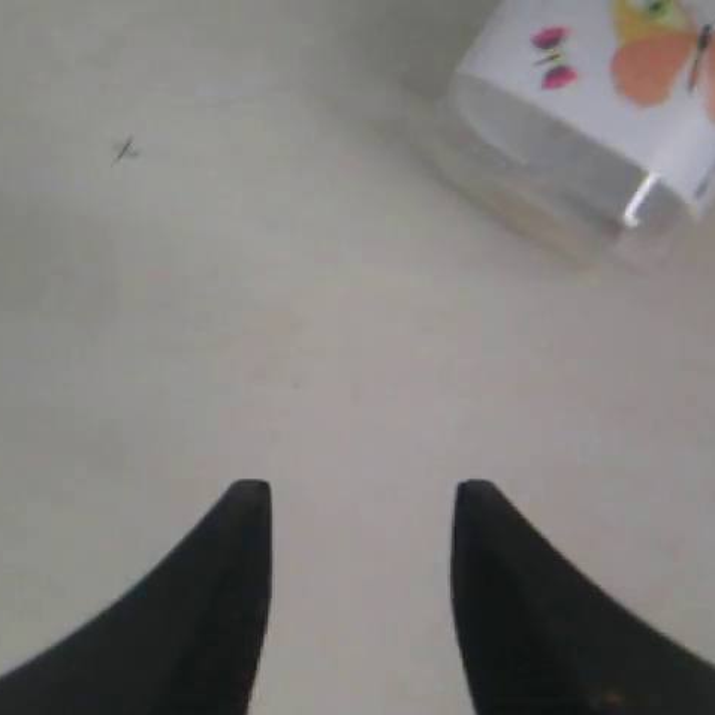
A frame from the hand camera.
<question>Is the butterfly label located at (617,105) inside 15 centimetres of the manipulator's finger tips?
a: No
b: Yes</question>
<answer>b</answer>
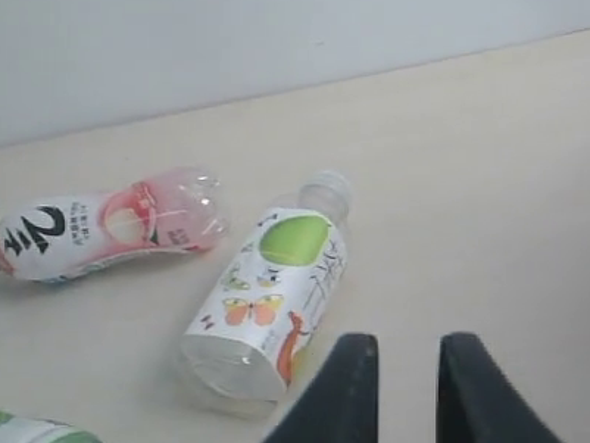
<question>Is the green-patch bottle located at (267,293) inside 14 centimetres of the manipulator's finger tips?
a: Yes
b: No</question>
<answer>b</answer>
